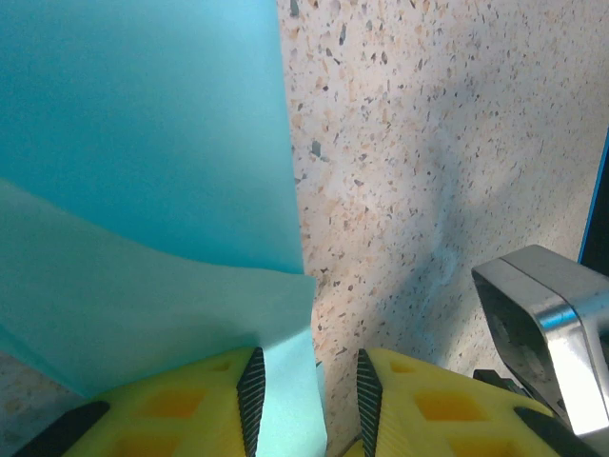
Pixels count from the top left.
Q1. Of the surface at (166, 115) and the surface at (376, 107), which sits deeper in the scene? Reply in plain English.
A1. The surface at (376, 107) is further.

Q2. Find the depth of the surface at (102, 377). In centimeters, please. Reply in plain English.
A2. Depth: 7 centimeters.

Q3. What's the distance to the surface at (526, 134) from the camera position (centimeters)? Reply in plain English.
A3. Approximately 20 centimeters.

Q4. So how far away from us is the surface at (256, 324) in this picture (centimeters)? Reply in plain English.
A4. Looks like 9 centimeters.

Q5. Tell me how far into the scene the surface at (357, 203) sits, measured from the camera. In centimeters, please. Reply in plain English.
A5. It's about 11 centimeters away.

Q6. What is the true 3D distance from the surface at (102, 377) to the surface at (419, 303) (centimeters)? Reply in plain English.
A6. About 12 centimeters.

Q7. Find the distance between the surface at (166, 115) and the surface at (256, 324). In centimeters, please. Reply in plain English.
A7. The distance is about 5 centimeters.

Q8. Where along the depth axis is the surface at (419, 303), counting from the camera (centimeters)? Reply in plain English.
A8. I'd say 16 centimeters.

